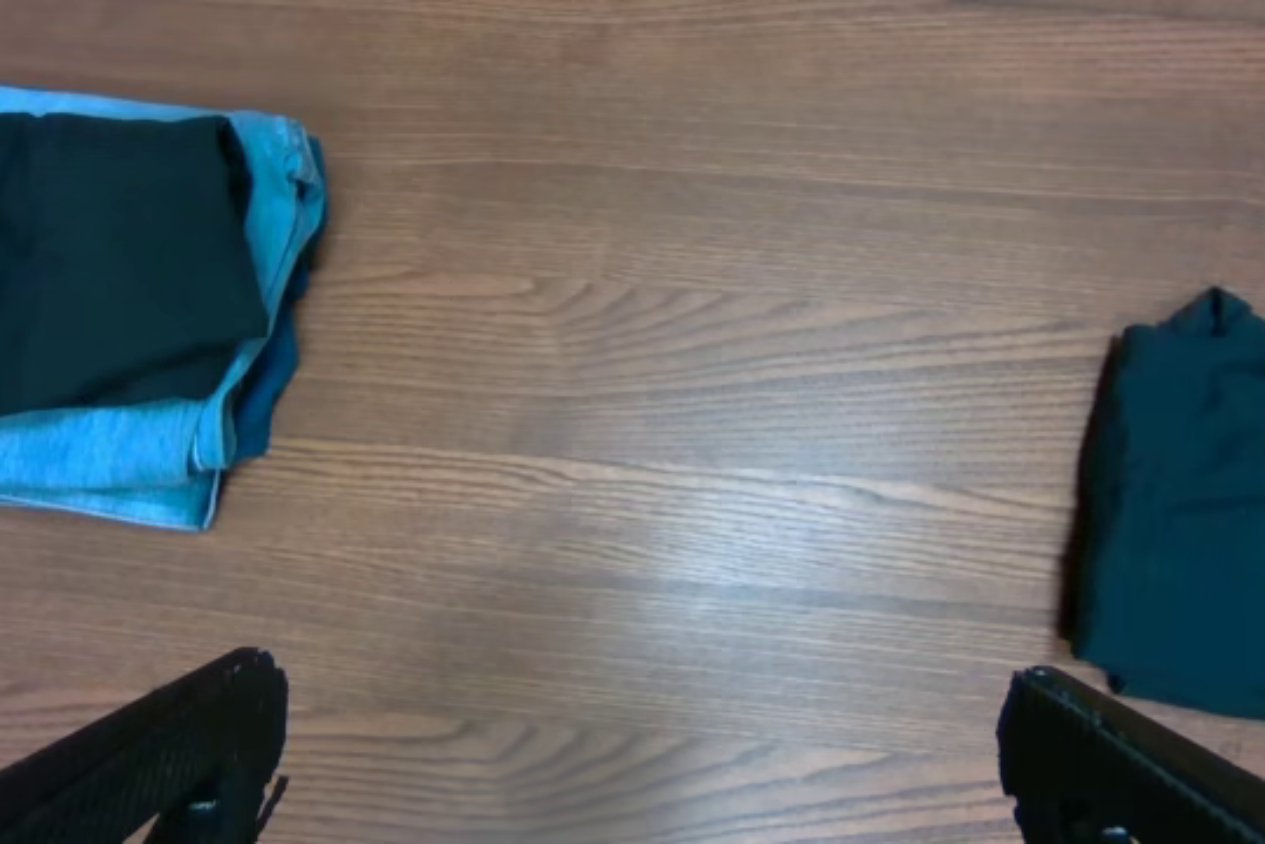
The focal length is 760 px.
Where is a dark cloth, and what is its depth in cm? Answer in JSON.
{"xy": [1233, 547], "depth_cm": 45.1}
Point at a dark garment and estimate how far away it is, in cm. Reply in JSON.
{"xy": [80, 296], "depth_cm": 39.4}
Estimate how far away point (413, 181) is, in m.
0.536
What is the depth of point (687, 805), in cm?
44.4
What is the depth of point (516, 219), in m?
0.530
